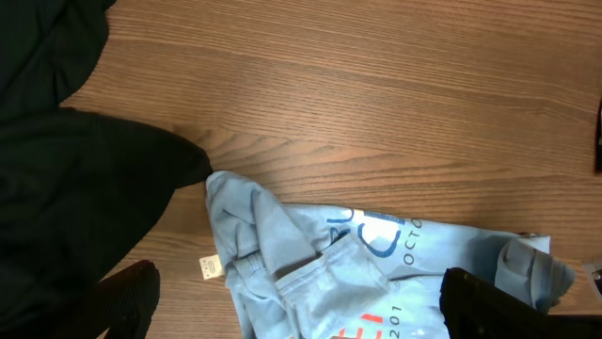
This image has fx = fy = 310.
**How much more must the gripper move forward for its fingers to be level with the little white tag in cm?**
20.2 cm

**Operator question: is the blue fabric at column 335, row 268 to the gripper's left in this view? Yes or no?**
No

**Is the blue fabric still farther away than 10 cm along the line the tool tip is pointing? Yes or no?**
Yes

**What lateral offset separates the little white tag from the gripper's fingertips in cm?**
10.7 cm left

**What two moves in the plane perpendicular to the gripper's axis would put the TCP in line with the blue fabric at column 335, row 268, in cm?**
3.9 cm right and 18.7 cm down

